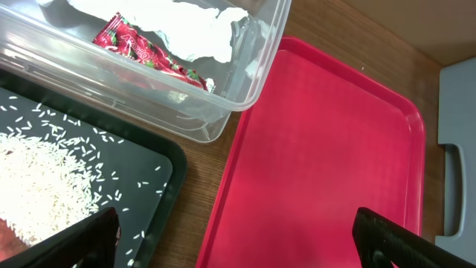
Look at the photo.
Measured along the approach axis, the fingertips are short of the black tray located at (146, 152) by 148 mm.
The approach-axis offset between the TCP and the red wrapper located at (117, 38) is 197 mm.
To bring the tool in line with the red wrapper located at (117, 38), nudge it left.
With the gripper as reference, the black tray located at (146, 152) sits to the left.
The TCP, moving up or down in the tool frame to center on the red wrapper located at (117, 38), needs to go 53 mm up.
